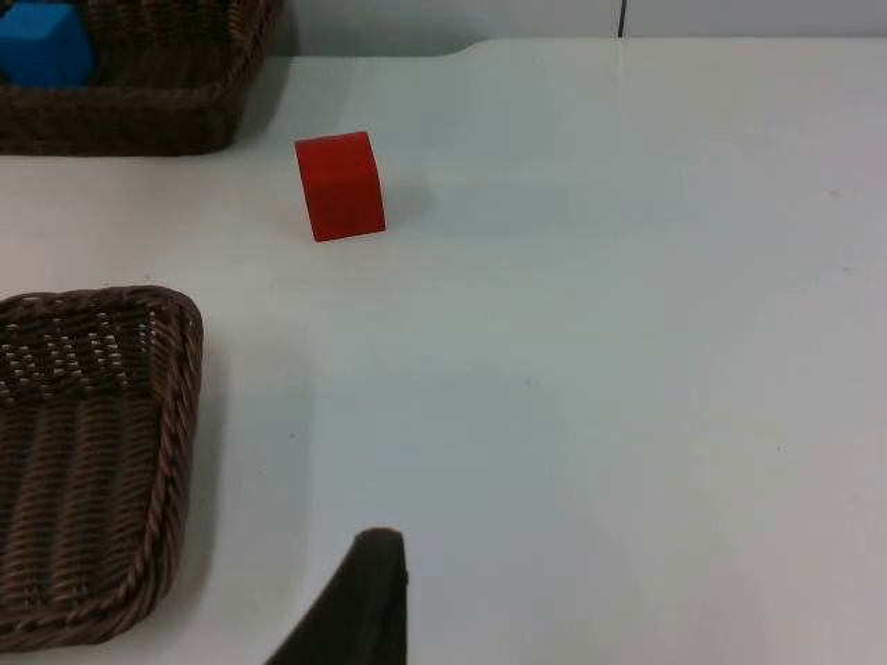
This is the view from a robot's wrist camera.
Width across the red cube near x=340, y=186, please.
About 0.048m, judging by the image.
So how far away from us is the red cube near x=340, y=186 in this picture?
Depth: 0.533m.
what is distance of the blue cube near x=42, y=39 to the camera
About 0.617m from the camera.
